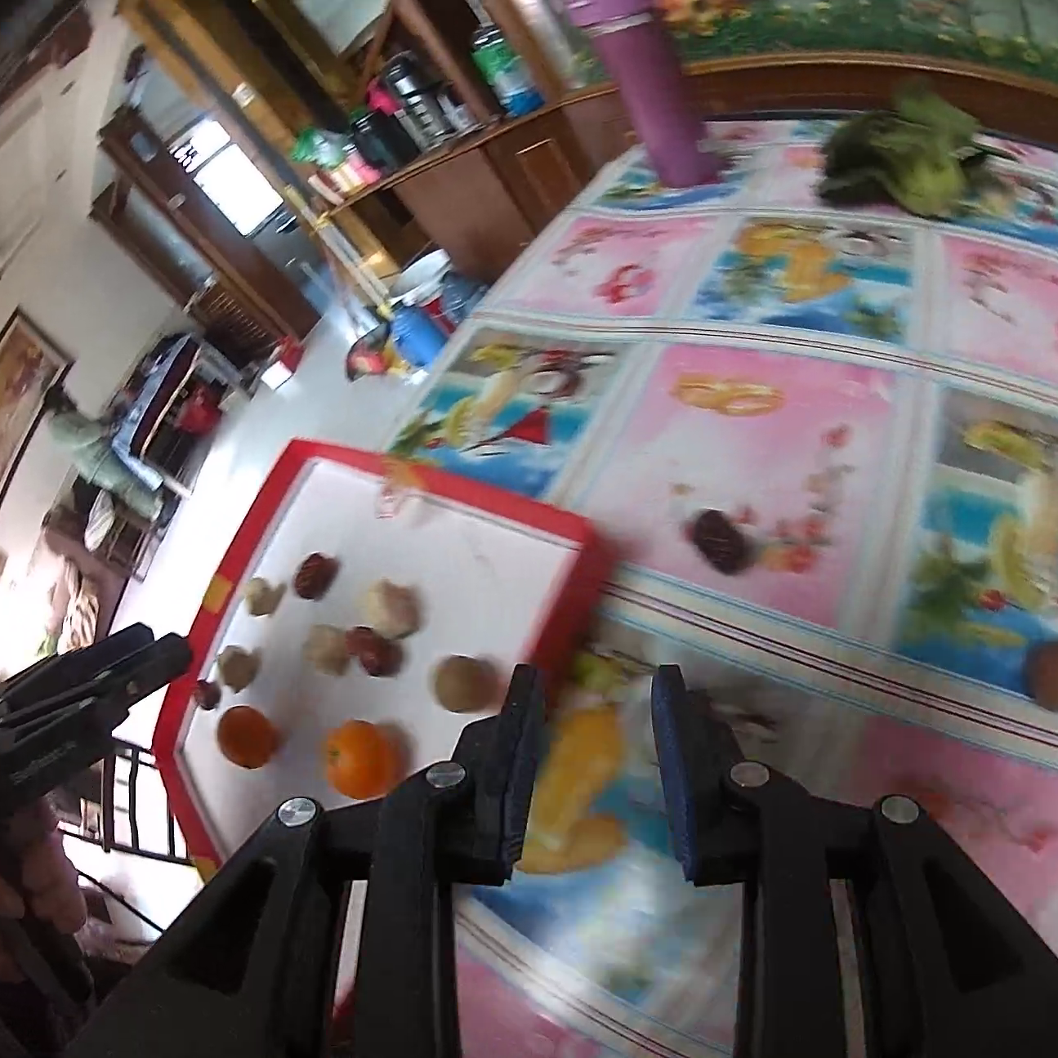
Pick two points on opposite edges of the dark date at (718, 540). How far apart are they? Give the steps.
Real size ~ 2.7 cm
Endpoints: (696, 517), (746, 568)
Size in the image = sqrt((746 - 696)**2 + (568 - 517)**2) = 71 px
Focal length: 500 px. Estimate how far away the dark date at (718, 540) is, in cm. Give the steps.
Distance from the camera = focal length * real size / size in the image = 500 * 2.7 / 71 = 19.0 cm
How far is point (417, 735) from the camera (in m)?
0.188
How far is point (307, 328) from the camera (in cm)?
295.1
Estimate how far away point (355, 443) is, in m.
1.813
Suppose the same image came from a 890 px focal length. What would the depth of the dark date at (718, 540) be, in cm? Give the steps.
Distance from the camera = focal length * real size / size in the image = 890 * 2.7 / 71 = 33.8 cm
